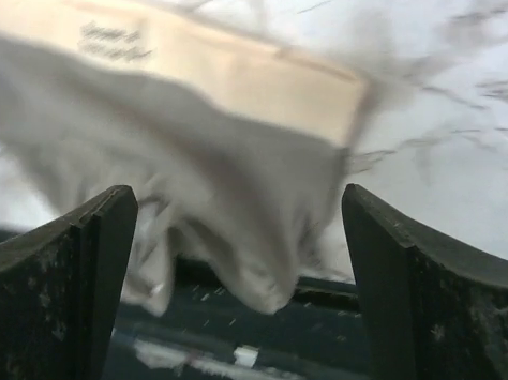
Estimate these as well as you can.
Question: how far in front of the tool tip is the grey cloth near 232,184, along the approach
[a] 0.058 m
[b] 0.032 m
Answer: a

